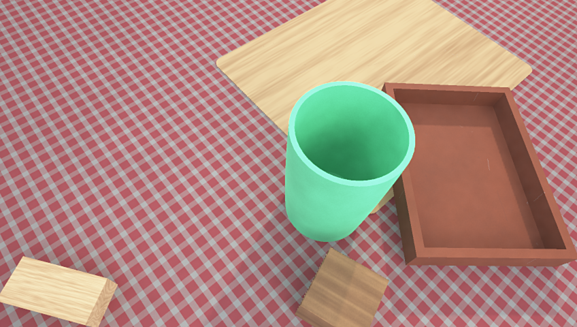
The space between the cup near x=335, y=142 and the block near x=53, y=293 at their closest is 6 in.
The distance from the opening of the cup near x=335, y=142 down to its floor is 4 in.
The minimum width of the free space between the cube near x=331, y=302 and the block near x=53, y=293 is 5 in.
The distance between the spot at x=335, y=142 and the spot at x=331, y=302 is 5 in.
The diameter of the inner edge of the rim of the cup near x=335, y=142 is 3 in.
